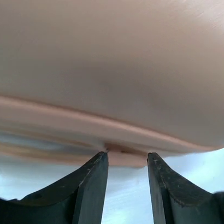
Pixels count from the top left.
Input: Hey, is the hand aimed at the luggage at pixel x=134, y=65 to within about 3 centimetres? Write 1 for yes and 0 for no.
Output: 0
